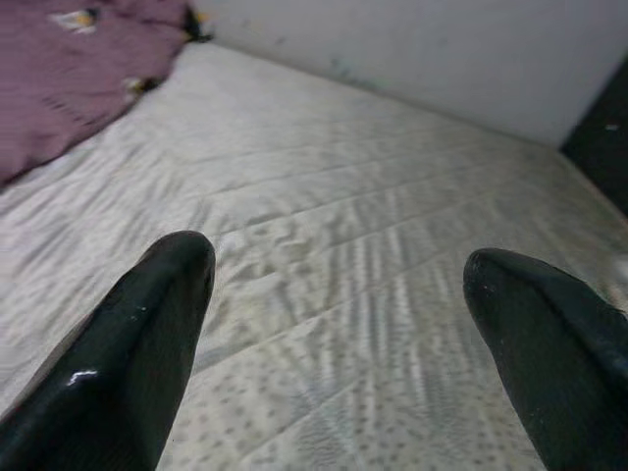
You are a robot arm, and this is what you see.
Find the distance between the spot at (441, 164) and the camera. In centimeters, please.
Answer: Depth: 102.8 centimeters.
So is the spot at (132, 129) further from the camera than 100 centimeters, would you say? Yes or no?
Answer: no
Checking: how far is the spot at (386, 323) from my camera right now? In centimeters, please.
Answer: 54.4 centimeters.
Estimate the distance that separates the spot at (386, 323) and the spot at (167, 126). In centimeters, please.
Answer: About 57.7 centimeters, straight-line.
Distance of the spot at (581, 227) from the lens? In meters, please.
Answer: Maybe 0.982 meters.
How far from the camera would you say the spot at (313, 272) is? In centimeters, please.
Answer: The camera is 58.3 centimeters from the spot at (313, 272).
